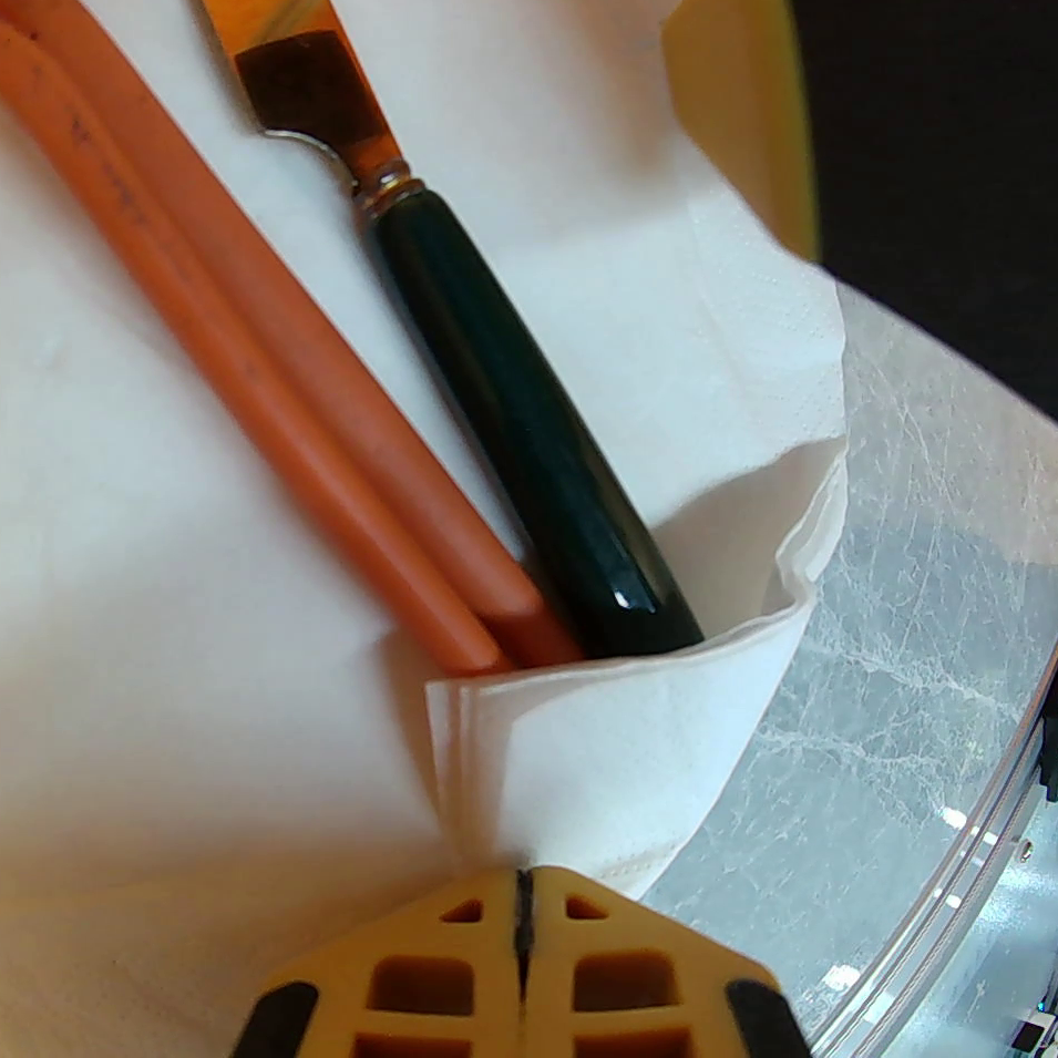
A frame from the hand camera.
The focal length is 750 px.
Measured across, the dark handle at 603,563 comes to 1.2 centimetres.
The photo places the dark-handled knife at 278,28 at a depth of 6.7 centimetres.
